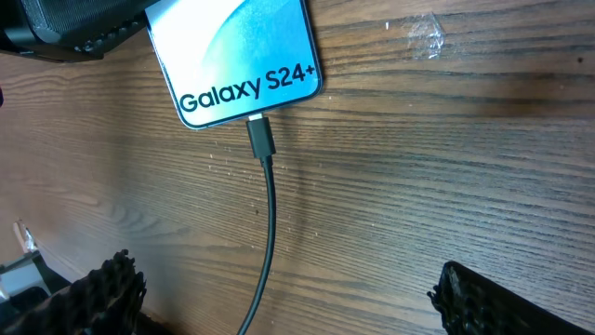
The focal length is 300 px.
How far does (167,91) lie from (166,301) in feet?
0.954

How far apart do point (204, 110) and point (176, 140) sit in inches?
4.11

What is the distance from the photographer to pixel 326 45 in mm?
150

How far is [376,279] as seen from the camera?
0.620ft

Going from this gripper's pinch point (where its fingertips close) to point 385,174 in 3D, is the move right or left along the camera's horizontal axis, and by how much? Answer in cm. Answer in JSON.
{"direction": "right", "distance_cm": 4.8}

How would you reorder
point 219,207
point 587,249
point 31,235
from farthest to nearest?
point 31,235 > point 219,207 > point 587,249

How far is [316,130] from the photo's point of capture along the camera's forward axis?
0.172 m

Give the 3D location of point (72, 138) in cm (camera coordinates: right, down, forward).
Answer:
(-26.7, -3.3, 35.8)

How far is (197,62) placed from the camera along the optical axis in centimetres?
14.8

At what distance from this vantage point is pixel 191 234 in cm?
29.0

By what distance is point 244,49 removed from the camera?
14.7 centimetres

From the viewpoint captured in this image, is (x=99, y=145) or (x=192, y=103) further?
(x=99, y=145)

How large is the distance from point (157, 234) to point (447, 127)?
308mm

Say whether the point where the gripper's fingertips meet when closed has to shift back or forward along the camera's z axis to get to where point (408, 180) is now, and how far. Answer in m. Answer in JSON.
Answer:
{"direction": "forward", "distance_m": 0.059}

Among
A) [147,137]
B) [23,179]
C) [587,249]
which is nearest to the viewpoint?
[587,249]

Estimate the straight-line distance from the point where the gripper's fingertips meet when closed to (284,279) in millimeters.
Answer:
155

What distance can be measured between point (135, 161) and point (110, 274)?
24.5 centimetres

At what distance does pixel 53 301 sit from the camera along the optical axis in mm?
66

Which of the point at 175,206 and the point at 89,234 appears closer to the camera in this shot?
the point at 175,206

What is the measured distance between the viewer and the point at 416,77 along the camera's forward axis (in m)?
0.134

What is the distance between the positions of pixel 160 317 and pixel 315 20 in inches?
17.46

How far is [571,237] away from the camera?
125 millimetres

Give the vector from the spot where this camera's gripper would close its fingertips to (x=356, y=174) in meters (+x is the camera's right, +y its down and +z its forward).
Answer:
(0.035, -0.030, 0.074)

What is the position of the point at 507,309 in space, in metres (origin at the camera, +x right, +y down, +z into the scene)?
(0.047, 0.032, 0.067)

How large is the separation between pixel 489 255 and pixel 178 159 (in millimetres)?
228

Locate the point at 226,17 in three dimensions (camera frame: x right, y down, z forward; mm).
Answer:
(-33, -71, 143)

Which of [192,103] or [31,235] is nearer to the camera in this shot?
[192,103]
